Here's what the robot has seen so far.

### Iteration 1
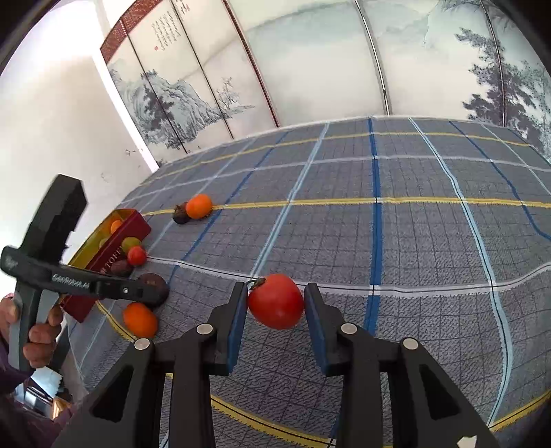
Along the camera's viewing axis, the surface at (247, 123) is 1.06 m out.
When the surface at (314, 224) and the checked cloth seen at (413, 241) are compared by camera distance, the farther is the surface at (314, 224).

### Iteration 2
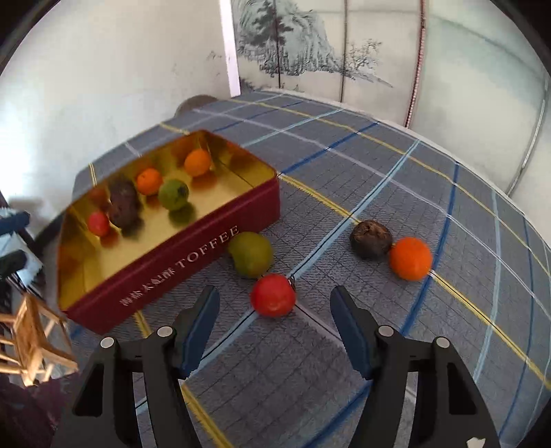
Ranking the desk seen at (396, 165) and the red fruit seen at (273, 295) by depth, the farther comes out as the desk.
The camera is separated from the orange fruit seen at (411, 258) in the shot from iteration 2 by 0.15 m.
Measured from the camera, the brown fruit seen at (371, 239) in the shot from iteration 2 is 0.17 m away.
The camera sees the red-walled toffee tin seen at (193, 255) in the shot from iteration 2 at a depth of 0.16 m.
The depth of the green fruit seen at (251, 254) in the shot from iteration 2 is 0.15 m.
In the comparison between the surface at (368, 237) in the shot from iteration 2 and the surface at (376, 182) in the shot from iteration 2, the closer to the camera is the surface at (368, 237) in the shot from iteration 2.
